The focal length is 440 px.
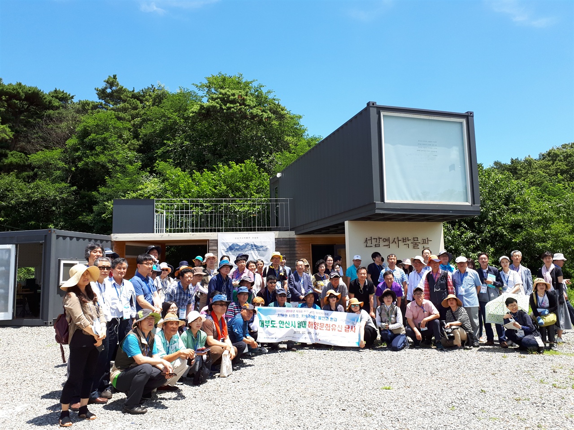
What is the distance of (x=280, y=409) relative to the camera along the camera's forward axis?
4.58 metres

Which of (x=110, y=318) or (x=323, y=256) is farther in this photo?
(x=323, y=256)

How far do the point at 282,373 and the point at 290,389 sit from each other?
746 millimetres

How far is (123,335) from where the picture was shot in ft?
18.4

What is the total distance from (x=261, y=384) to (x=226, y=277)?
2124 mm

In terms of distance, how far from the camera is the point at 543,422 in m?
4.06

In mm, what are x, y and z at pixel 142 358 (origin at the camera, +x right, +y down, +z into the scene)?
(-1513, 1499, 4629)

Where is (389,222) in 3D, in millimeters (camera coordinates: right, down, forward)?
(2657, 204, 11523)

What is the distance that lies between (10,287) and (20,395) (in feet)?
21.8

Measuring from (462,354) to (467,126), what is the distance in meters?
6.12

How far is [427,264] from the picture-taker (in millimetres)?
8688

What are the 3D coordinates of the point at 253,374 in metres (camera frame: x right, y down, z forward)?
(-0.46, 2.17, 6.00)

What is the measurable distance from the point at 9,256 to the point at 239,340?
7.66 metres

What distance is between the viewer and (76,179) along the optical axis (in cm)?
2802

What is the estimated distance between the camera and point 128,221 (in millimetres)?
14633

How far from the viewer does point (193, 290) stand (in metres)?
6.87

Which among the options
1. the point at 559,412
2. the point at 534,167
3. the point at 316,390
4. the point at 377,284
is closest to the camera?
the point at 559,412

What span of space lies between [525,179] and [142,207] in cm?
2745

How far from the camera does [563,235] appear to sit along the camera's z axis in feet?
58.2

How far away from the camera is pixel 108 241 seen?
1379cm

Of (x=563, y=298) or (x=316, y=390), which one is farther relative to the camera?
(x=563, y=298)

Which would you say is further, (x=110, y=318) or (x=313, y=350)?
(x=313, y=350)

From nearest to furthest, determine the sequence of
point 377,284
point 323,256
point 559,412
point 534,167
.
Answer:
point 559,412 → point 377,284 → point 323,256 → point 534,167
